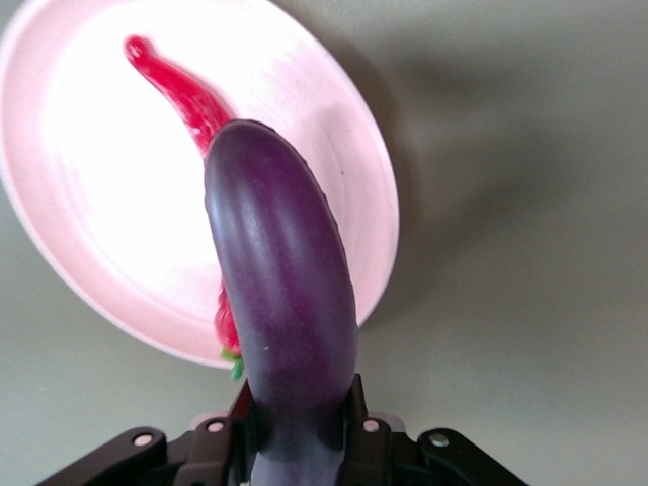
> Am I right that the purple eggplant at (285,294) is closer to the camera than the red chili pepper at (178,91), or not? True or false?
True.
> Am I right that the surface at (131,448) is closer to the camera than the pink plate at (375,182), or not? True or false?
True.
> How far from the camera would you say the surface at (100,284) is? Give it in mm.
~233 mm.
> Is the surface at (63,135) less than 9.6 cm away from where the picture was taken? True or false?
False.
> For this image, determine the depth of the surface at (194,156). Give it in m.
~0.201 m.
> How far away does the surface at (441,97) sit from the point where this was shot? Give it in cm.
~16.5 cm.
